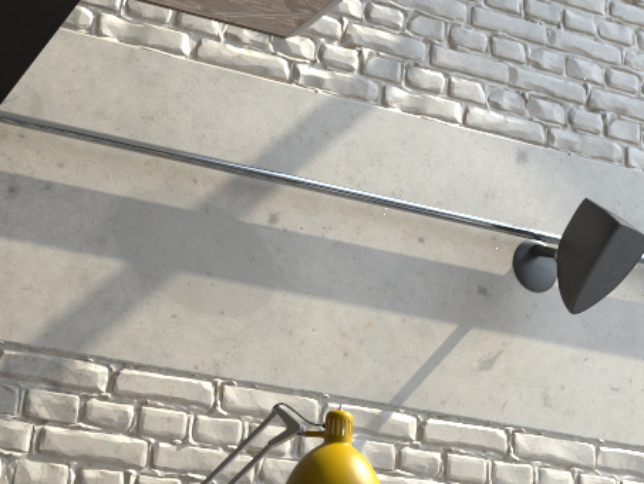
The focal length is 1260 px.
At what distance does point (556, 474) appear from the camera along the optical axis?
3.45m

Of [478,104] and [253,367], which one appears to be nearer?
[253,367]

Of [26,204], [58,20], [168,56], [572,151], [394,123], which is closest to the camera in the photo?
[58,20]

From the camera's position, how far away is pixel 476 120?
3.56 m

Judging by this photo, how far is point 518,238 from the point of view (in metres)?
3.54

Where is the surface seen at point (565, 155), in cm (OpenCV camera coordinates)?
(69, -25, 366)

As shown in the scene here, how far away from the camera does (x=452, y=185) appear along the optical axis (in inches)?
137

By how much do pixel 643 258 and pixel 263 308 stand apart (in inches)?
45.4

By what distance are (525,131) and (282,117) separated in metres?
0.76

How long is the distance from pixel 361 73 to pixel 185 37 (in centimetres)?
52

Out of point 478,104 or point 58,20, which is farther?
point 478,104

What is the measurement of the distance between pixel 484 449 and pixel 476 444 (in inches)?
1.0

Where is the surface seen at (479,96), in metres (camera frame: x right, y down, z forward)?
(0.45, -0.41, 3.58)

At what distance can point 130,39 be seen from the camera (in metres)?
3.14

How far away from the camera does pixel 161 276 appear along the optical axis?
121 inches

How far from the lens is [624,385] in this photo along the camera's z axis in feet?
11.8

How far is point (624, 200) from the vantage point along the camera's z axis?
147 inches

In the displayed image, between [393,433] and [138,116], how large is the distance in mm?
1013

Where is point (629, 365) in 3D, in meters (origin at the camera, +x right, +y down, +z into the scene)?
(0.84, 0.33, 3.62)

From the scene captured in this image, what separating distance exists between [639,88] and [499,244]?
0.74m

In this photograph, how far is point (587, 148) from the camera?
3.71 m

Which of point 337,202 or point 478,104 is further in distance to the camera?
point 478,104

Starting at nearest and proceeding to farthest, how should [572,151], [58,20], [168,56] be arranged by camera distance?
1. [58,20]
2. [168,56]
3. [572,151]
